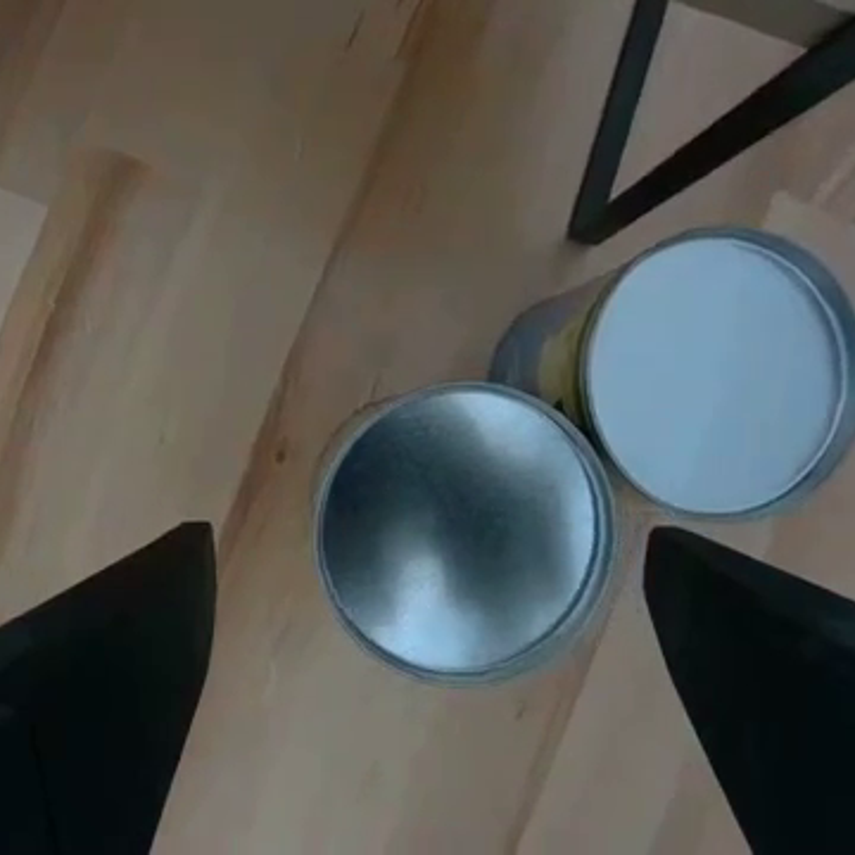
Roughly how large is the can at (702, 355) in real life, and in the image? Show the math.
Real size ≈ 7.2 cm
Edge pixels: (600, 278), (841, 460)
Apparent size = sqrt((841 - 600)^2 + (460 - 278)^2) = 302 px
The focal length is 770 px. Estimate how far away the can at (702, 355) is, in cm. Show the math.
Distance from the camera = focal length * real size / apparent size = 770 * 7.2 / 302 = 18.4 cm
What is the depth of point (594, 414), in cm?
17.4
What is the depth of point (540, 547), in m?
0.18
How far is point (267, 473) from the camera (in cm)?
26.3
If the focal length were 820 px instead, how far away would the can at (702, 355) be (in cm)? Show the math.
Distance from the camera = focal length * real size / apparent size = 820 * 7.2 / 302 = 19.5 cm
